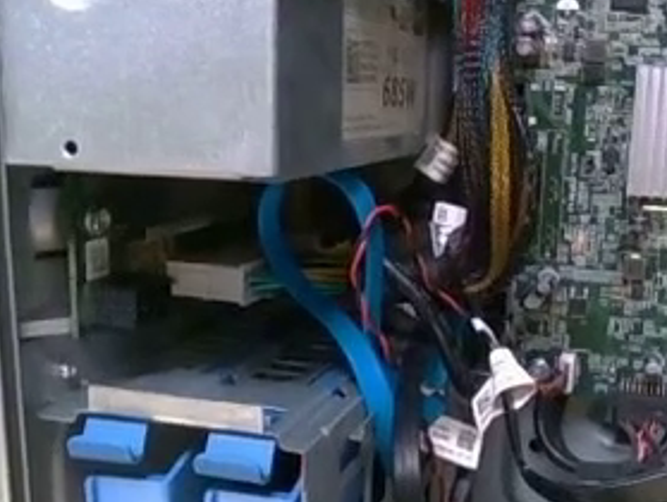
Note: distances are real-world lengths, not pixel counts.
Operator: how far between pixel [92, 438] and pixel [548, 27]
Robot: 18.9 centimetres.
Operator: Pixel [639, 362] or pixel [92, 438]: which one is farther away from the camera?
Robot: Pixel [639, 362].
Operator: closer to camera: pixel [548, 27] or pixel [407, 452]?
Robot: Pixel [407, 452].
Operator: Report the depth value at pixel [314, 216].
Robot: 27.5 centimetres.
